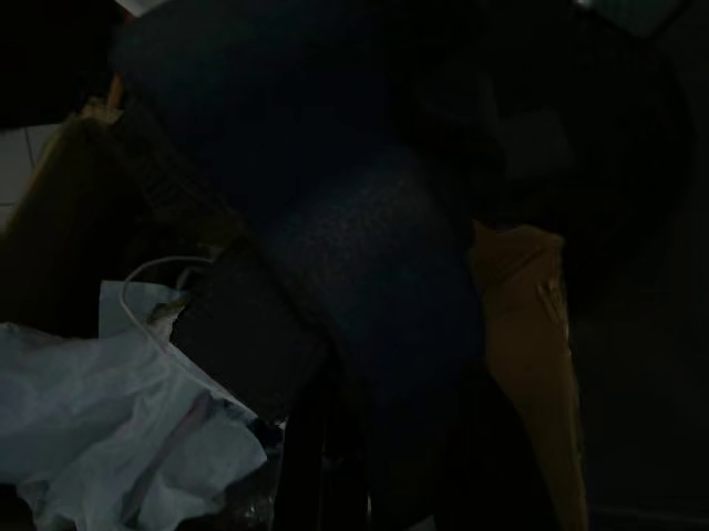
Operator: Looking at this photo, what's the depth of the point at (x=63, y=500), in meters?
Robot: 0.242 meters.
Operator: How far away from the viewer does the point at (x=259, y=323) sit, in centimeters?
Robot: Approximately 8.6 centimeters.
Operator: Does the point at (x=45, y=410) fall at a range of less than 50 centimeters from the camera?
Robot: yes
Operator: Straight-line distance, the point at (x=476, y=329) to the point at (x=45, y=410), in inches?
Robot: Around 9.8 inches.
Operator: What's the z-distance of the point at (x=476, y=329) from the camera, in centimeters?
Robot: 8.5 centimeters or so.
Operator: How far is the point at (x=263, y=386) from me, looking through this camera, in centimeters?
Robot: Its depth is about 8.5 centimeters.
